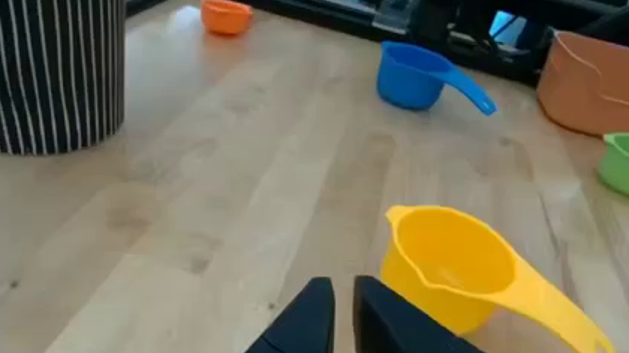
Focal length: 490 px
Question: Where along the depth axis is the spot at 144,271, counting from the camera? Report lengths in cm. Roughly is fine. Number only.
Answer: 27

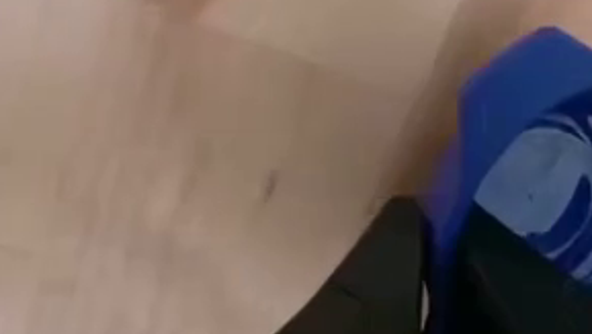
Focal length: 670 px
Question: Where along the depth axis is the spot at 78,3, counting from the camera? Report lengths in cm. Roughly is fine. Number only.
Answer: 9

